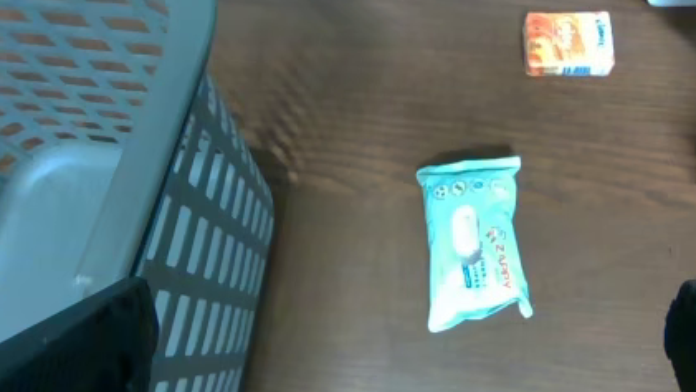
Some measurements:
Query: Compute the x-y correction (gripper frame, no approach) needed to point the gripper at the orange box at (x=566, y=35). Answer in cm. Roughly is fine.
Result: right 14 / down 7
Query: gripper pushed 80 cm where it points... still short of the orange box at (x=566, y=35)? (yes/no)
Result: no
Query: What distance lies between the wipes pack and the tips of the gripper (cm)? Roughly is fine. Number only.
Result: 31
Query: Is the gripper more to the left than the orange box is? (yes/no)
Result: yes
